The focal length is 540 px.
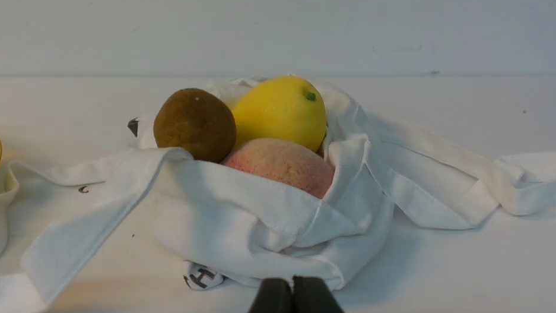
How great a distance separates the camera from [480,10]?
0.572 m

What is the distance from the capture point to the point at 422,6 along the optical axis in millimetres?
569

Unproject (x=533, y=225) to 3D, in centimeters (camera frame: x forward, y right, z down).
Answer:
(38.7, 18.3, 5.0)

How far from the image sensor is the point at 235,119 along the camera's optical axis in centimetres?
38.3

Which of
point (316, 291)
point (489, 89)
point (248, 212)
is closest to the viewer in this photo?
point (316, 291)

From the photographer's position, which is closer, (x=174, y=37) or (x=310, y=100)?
(x=310, y=100)

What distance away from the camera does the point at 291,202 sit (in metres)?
0.305

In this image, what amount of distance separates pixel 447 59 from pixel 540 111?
117 mm

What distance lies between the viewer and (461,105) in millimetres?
550

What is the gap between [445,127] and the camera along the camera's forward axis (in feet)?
1.681

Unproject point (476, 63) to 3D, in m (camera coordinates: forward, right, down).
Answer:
(0.607, 0.221, -0.103)

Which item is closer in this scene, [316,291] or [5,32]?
[316,291]

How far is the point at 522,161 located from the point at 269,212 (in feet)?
0.777

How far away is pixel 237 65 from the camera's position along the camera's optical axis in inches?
23.69

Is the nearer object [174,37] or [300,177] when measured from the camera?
[300,177]

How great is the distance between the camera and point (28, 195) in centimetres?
41.6

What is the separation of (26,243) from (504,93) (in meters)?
0.472

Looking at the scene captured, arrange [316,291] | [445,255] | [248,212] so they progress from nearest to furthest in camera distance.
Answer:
[316,291] < [248,212] < [445,255]

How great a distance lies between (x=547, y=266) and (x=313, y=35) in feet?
1.107

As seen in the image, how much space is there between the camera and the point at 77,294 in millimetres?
333

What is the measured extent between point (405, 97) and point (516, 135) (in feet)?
0.386

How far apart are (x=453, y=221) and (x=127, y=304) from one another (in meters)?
0.227

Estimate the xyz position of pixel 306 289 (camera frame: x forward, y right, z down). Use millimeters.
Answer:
(107, 6, 27)
